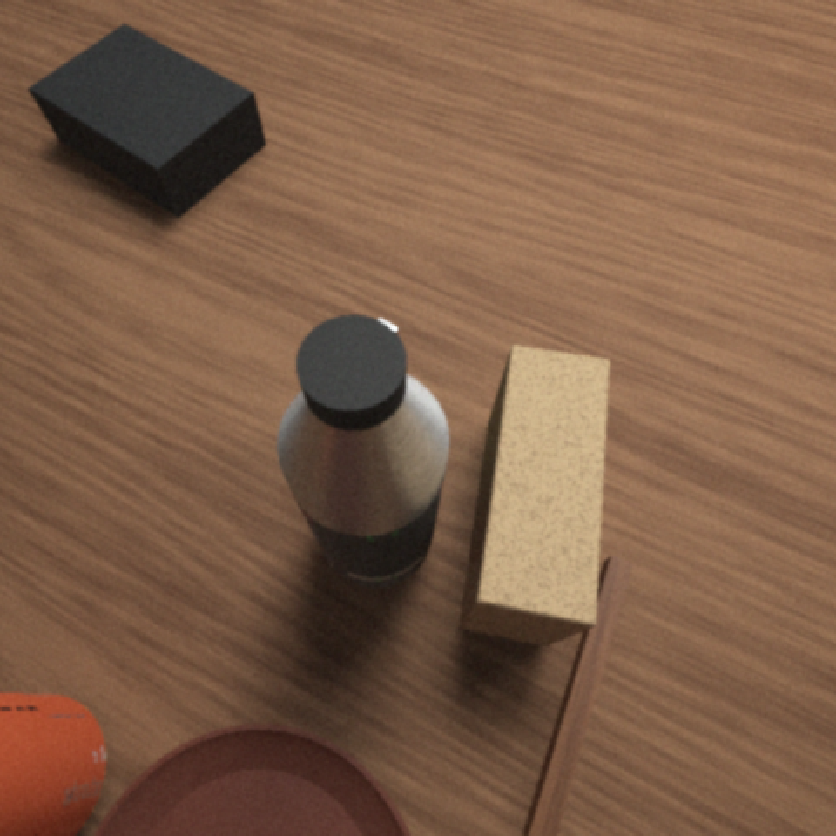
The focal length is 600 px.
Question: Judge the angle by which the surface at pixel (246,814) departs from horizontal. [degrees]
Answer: 0

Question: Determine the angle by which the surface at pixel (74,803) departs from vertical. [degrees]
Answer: 0

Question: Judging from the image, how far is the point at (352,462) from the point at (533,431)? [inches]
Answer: 3.9

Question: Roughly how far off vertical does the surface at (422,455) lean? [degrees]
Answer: 26

